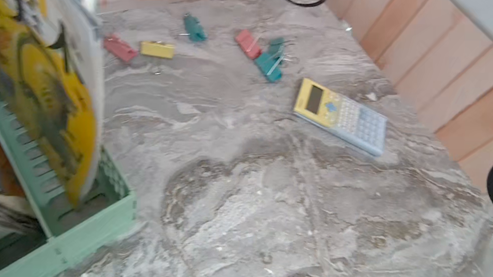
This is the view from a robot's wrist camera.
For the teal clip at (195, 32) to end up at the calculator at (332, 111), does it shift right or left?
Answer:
right
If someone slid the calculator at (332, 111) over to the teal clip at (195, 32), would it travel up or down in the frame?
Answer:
up
